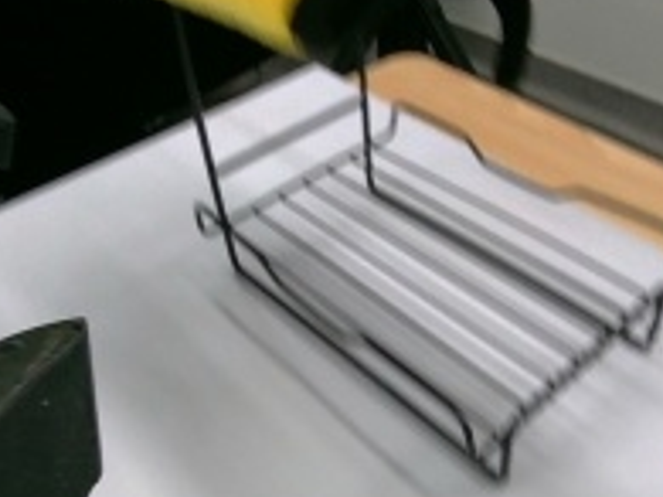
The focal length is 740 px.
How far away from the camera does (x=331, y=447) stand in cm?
32.6

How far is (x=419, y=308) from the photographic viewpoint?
0.388 m

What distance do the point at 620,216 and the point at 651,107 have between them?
1.238 m

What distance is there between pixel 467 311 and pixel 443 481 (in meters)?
0.104

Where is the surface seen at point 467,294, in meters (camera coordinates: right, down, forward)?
(0.073, 0.025, 0.393)

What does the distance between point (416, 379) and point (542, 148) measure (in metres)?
0.245

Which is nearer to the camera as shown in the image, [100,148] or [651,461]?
[651,461]

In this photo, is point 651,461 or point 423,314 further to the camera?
point 423,314

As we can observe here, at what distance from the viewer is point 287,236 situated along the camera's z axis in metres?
0.446

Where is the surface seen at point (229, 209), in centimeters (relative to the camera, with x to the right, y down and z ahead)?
(-6.4, -2.4, 47.1)

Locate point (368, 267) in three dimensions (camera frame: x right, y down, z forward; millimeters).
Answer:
(21, 11, 418)

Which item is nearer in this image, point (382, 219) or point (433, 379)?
point (433, 379)

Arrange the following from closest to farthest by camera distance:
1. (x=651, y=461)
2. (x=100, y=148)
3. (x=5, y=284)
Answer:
(x=651, y=461)
(x=5, y=284)
(x=100, y=148)

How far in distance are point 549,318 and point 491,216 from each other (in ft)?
0.293

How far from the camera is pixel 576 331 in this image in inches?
14.42

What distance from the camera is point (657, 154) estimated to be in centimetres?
151.0

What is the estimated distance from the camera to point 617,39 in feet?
5.055

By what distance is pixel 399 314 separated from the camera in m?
0.387

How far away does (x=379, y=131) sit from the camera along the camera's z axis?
52.8 centimetres

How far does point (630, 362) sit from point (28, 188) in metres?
1.349

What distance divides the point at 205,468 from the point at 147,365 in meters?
0.074

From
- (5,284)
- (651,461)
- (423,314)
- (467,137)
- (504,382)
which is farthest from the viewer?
(467,137)

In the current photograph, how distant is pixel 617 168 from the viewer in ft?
1.615
